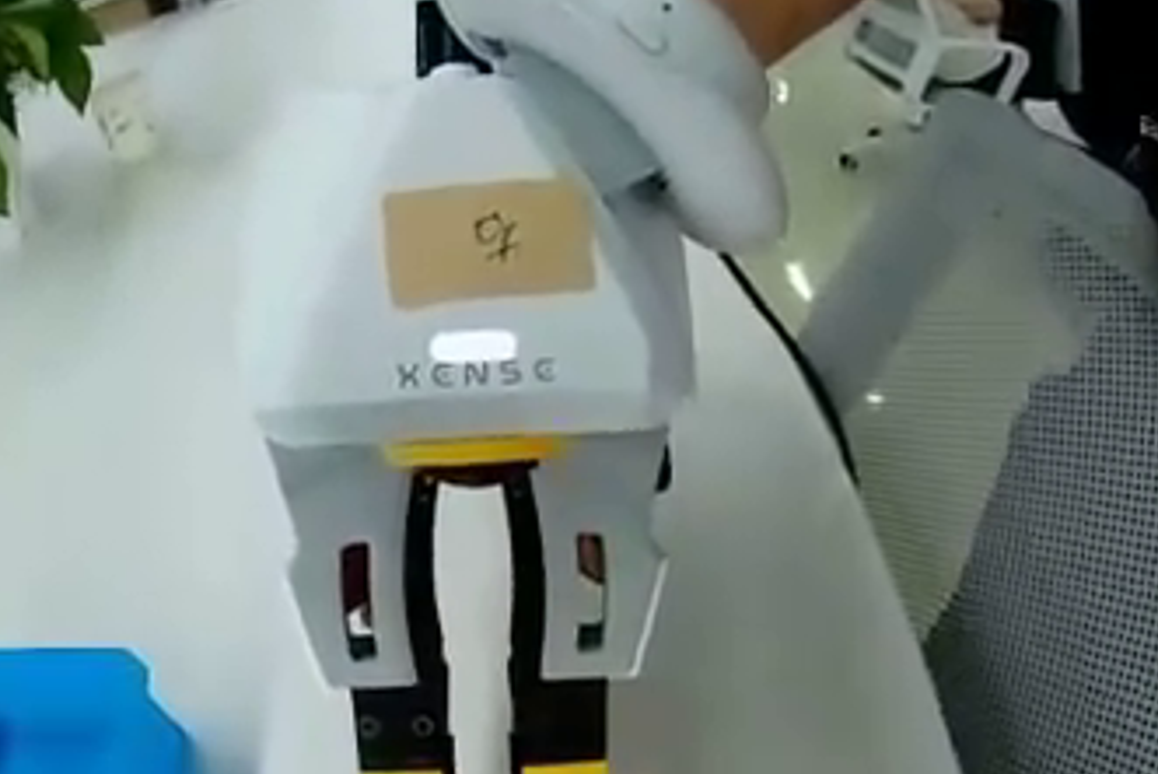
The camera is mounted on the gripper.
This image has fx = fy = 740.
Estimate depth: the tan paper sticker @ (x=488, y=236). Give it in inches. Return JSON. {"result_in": 3.4}
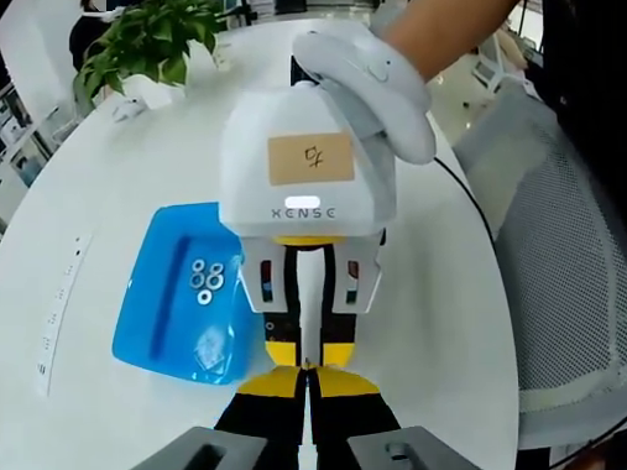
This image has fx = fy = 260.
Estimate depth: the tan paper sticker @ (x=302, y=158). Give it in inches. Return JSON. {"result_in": 2.9}
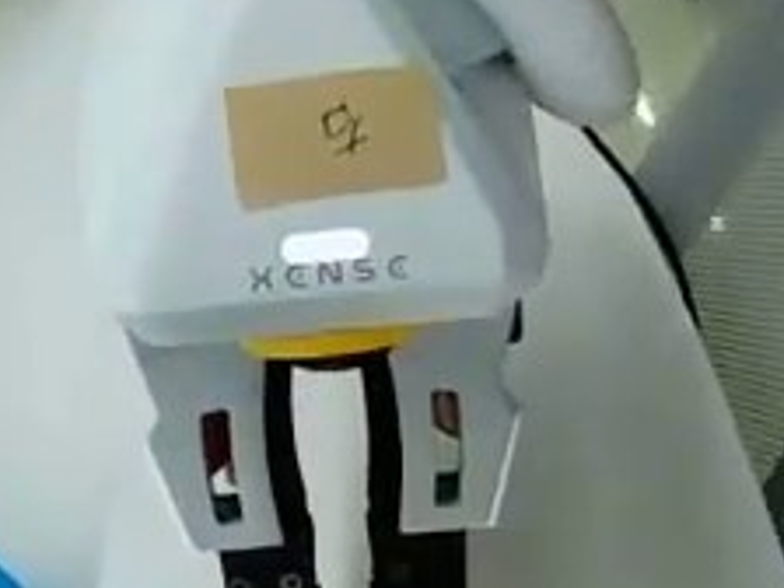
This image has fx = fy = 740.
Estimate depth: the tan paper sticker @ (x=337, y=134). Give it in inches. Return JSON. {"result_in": 3.3}
